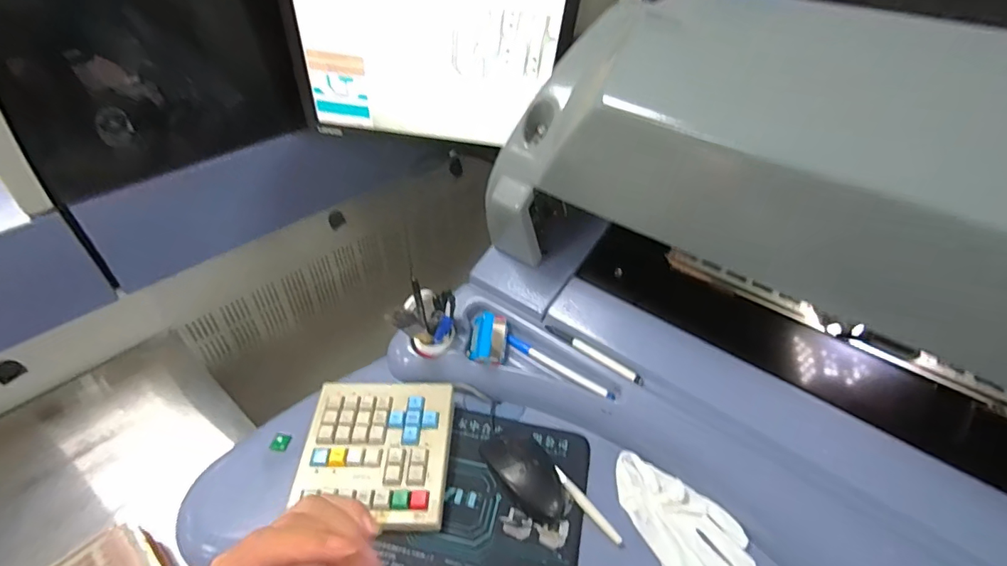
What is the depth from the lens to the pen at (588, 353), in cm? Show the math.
Edge pixels: (546, 325), (643, 383)
Real size parallel to the image plane ≈ 13.4 cm
Size in the image = √((643 - 546)² + (383 - 325)²) = 113 px
Focal length ≈ 490 px
Depth = focal length · real size / size in the image = 490 · 13.4 / 113 = 58.1 cm
